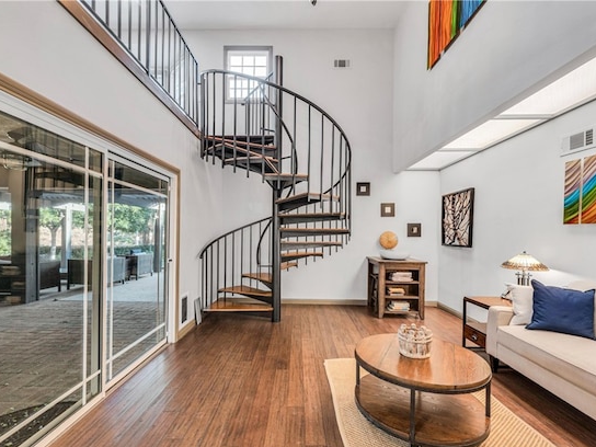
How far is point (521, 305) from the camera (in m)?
2.697
